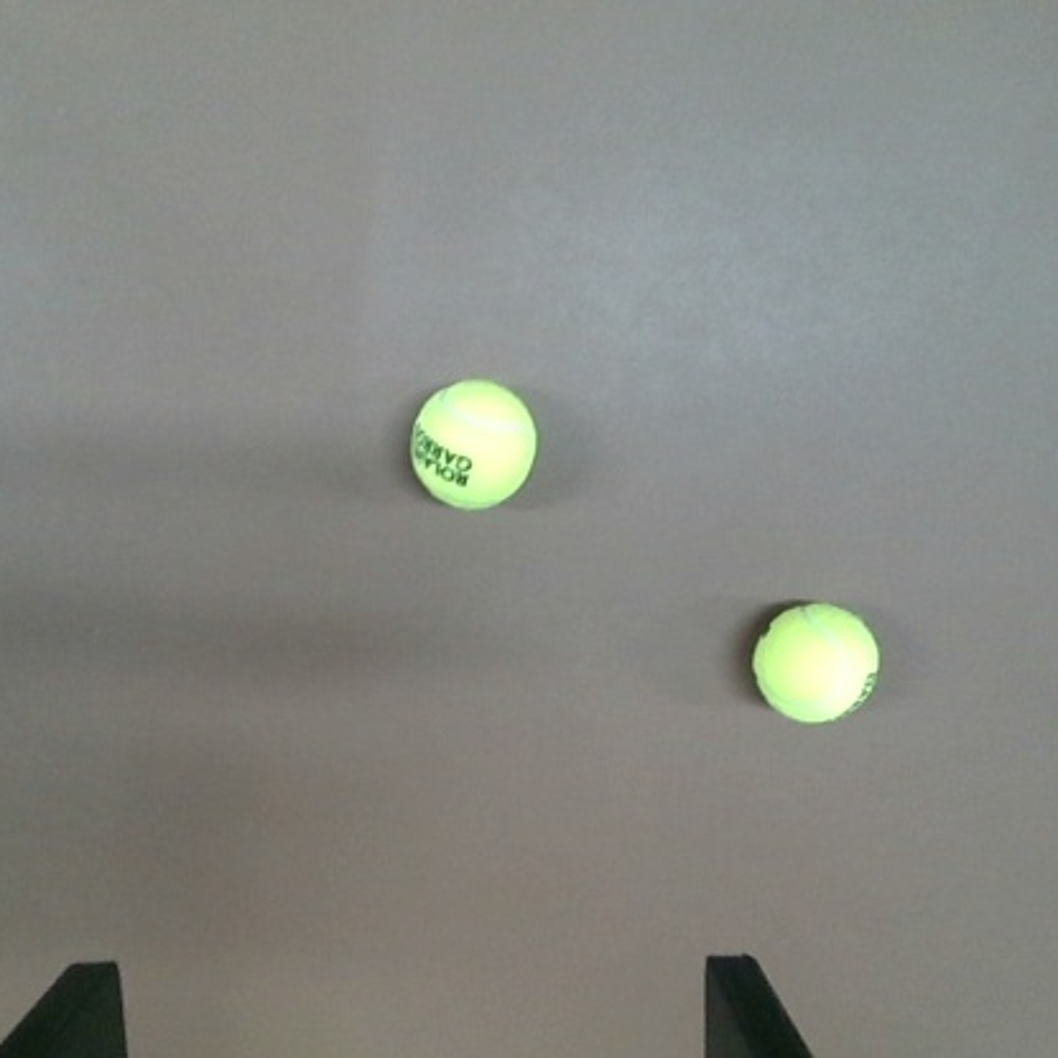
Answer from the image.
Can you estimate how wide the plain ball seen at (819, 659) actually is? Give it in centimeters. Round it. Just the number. 7
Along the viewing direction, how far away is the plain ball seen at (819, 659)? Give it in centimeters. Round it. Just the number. 54
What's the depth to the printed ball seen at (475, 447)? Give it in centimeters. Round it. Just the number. 51
